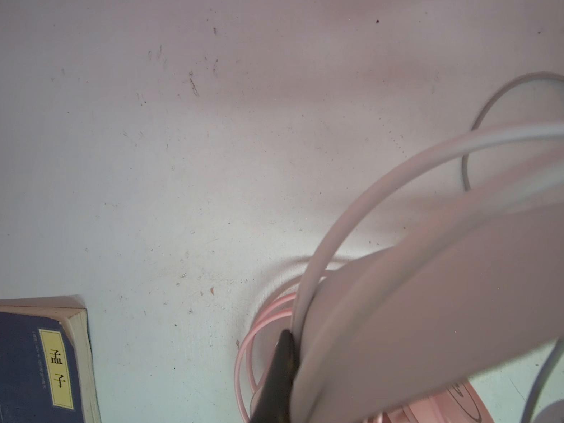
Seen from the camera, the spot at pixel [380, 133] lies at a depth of 8.8 inches.
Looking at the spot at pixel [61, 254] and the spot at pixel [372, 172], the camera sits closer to the spot at pixel [372, 172].
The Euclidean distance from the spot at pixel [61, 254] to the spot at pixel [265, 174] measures 9.8 inches.
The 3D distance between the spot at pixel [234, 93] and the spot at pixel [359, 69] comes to 4.8 inches.
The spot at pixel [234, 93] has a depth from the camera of 9.4 inches.
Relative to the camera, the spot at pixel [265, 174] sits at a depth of 9.7 inches.
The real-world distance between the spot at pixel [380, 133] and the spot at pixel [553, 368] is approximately 11.3 inches.
